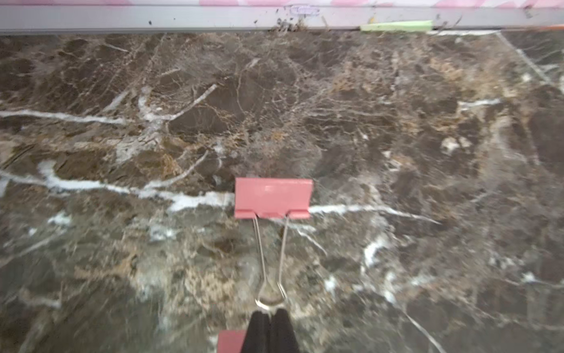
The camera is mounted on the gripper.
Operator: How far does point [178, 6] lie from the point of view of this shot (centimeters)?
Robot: 22
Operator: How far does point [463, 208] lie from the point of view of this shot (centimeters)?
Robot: 22
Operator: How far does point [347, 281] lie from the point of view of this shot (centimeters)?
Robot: 19
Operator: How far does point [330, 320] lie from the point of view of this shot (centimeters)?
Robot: 19
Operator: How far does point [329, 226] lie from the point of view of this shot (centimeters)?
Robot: 20
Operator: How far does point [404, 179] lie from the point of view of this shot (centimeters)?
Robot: 22
